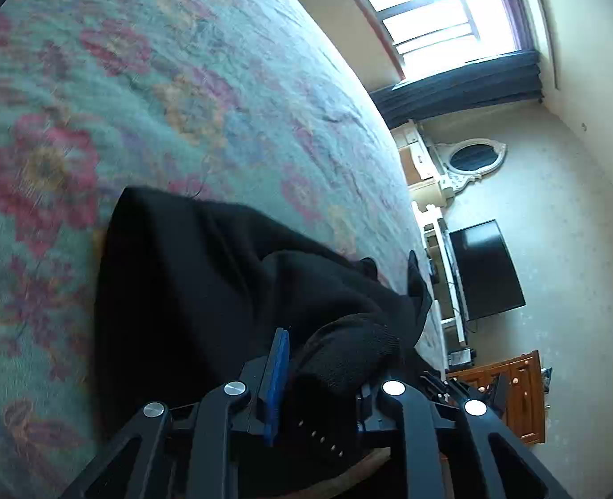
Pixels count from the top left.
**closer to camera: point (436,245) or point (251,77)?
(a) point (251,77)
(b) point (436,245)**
a

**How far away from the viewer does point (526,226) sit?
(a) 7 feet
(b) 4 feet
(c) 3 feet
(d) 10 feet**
a

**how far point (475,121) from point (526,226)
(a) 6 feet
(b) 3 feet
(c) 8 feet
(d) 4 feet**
a

